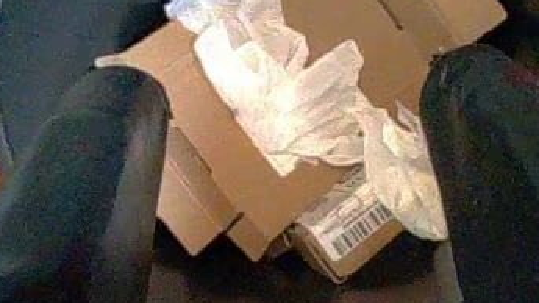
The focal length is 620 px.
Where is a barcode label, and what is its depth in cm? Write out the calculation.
Pixel: (377, 216)
Edges: (333, 251), (385, 209)
Apparent span = √((385 - 333)² + (251 - 209)²) = 67 px
True span ≈ 3.9 cm
Distance from the camera = focal length × true span / apparent span = 620 × 3.9 / 67 = 36.1 cm
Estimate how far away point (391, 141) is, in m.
0.371
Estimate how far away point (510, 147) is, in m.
0.069
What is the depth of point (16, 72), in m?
0.303
